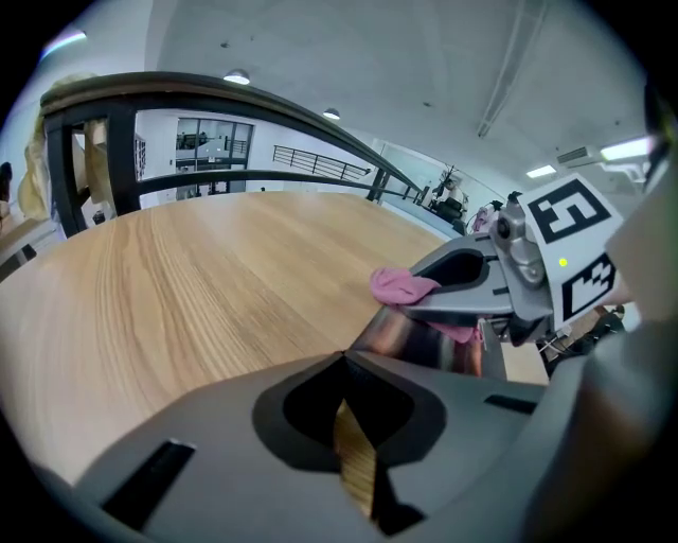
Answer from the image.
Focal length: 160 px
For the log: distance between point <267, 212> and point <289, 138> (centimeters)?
Close to 694.5 centimeters.
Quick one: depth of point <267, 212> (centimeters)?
It's 27.0 centimeters away.
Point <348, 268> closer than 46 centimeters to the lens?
Yep.
